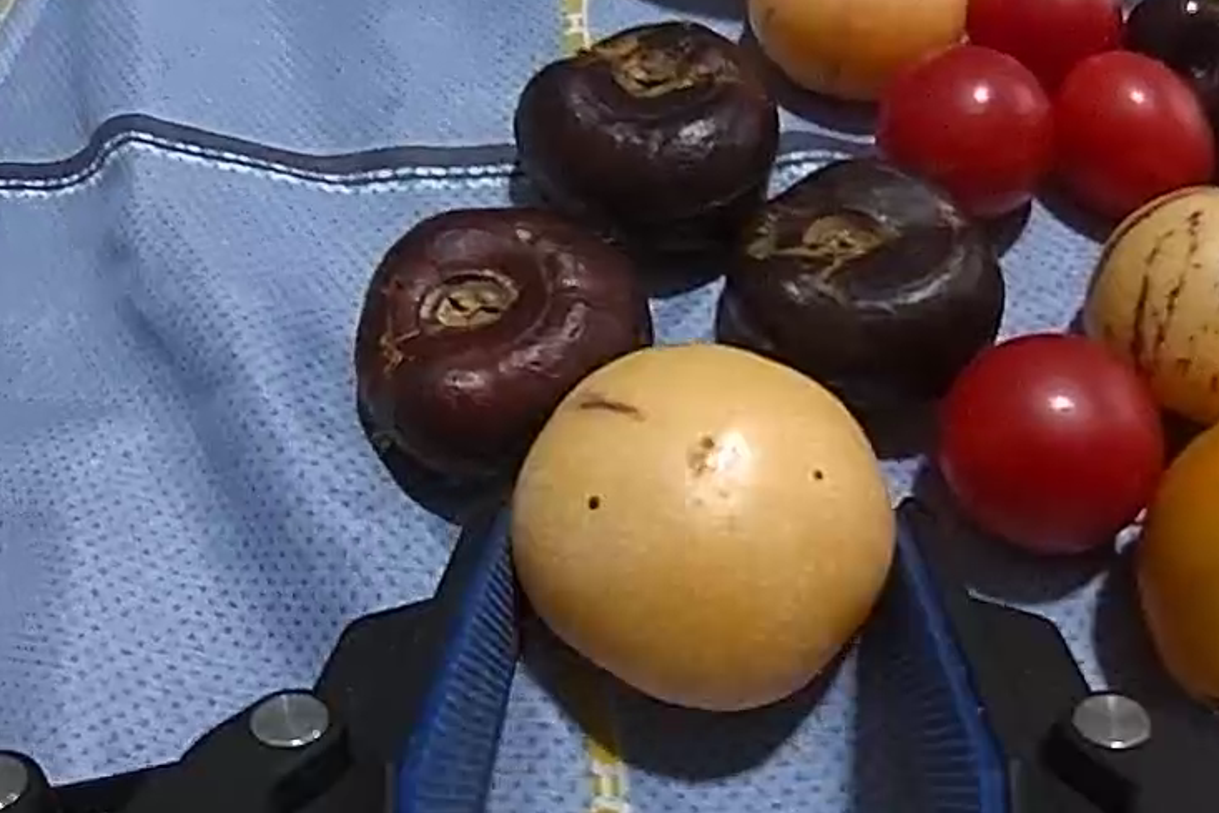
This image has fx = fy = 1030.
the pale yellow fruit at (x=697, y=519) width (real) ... 4.1 cm.
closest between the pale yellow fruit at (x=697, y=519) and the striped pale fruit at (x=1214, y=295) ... The pale yellow fruit.
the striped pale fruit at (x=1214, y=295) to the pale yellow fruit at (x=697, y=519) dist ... 7.5 cm.
